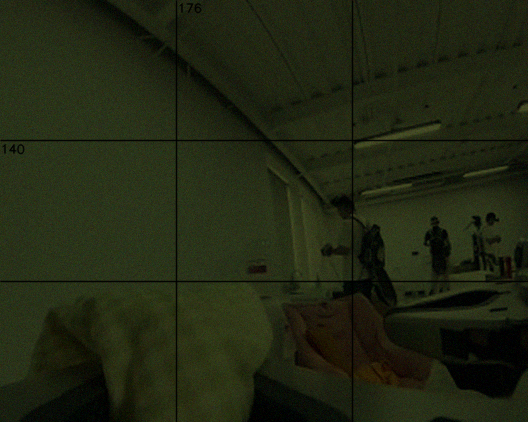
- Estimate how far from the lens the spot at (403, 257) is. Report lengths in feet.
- The distance from the camera to the spot at (403, 257) comes out to 18.6 ft.
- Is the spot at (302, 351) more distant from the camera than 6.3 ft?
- nope
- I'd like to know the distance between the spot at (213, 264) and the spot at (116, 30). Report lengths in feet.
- Straight-line distance, the spot at (213, 264) to the spot at (116, 30): 5.3 ft.
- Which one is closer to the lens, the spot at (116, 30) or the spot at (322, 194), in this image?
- Looking at the spot at (116, 30) and the spot at (322, 194), what sits nearer the lens is the spot at (116, 30).
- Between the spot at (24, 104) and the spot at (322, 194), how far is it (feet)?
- Taking depth into account, the spot at (322, 194) and the spot at (24, 104) are 17.6 ft apart.
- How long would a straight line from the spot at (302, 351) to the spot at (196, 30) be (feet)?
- The real-world distance between the spot at (302, 351) and the spot at (196, 30) is approximately 7.0 ft.
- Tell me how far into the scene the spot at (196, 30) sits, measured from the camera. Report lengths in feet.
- The depth of the spot at (196, 30) is 5.3 ft.
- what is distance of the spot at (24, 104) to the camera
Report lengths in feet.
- Relative to the camera, the spot at (24, 104) sits at a depth of 2.1 ft.
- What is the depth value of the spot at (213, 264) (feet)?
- From the viewpoint of this photo, the spot at (213, 264) is 5.5 ft away.
